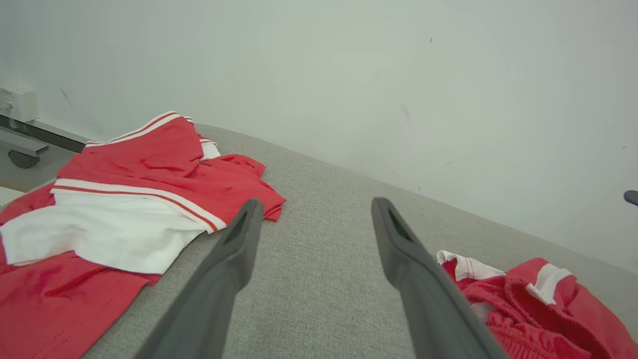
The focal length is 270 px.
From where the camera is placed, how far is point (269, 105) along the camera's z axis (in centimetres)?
65.5

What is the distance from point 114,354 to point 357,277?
6.88 inches

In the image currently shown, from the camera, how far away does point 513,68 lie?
585 mm

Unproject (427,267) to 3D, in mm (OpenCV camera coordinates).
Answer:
(28, 23, 72)

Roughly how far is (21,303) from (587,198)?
41.41 inches

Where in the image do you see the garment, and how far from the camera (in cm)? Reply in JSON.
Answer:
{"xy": [537, 317], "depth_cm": 20.5}

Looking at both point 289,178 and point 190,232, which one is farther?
point 289,178

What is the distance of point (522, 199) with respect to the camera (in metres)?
0.738

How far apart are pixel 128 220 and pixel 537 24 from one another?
766 millimetres

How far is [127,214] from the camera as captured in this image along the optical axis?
0.192 meters

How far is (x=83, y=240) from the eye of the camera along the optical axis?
167 millimetres

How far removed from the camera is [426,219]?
0.373 m

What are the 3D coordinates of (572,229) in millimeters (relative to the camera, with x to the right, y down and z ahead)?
(713, 141, 774)

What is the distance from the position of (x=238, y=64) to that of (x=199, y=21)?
0.121 m

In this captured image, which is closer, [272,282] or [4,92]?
[272,282]

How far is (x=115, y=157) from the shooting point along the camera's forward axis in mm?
254

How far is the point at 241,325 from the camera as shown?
0.585ft

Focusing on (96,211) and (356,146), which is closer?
(96,211)
